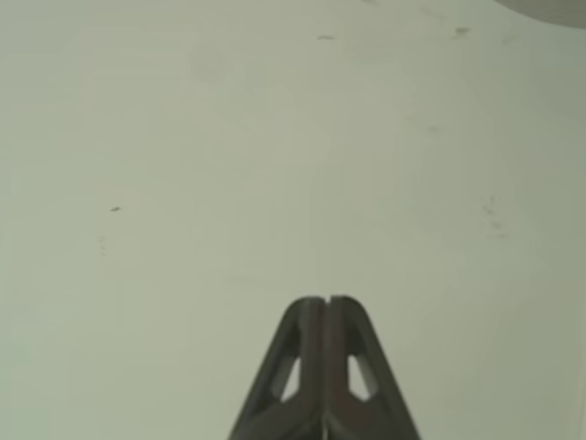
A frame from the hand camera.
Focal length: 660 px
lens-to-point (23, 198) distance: 63.8 centimeters
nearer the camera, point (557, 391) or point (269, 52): Point (269, 52)
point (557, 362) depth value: 71.4 centimeters
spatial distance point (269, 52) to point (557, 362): 46.6 centimeters
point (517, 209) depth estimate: 65.5 centimeters
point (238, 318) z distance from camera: 68.4 centimeters
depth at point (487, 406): 72.8 centimeters
